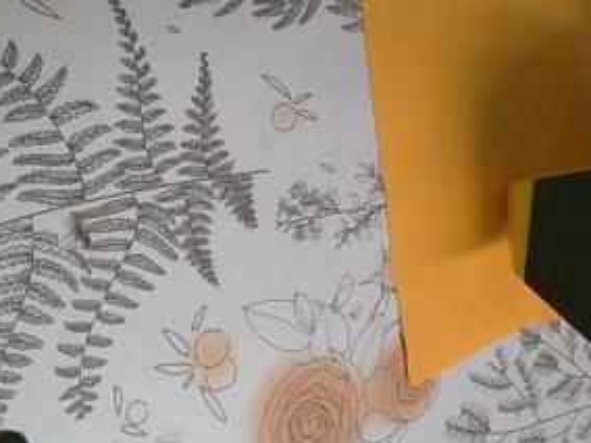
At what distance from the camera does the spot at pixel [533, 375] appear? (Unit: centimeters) 31.2 cm
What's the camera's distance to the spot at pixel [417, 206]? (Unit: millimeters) 268 mm
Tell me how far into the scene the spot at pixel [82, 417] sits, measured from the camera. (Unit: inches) 8.0 in
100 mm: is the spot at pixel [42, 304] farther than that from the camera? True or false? True
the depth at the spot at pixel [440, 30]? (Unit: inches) 10.7 in
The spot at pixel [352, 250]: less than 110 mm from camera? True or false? False
